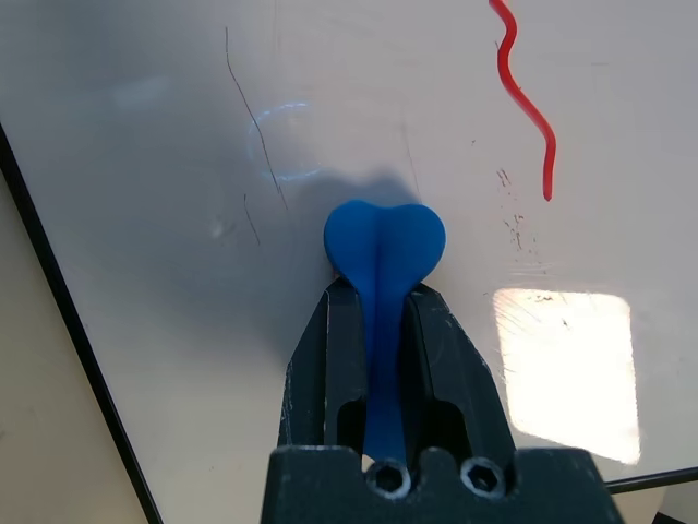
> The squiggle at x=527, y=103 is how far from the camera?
4.8 inches
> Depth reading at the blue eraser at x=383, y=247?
4.3 inches
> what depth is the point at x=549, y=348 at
5.6 inches
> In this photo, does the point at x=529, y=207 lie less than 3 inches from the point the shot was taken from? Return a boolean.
False
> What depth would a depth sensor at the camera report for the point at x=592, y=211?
5.2 inches
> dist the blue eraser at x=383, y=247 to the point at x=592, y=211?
2.8 inches
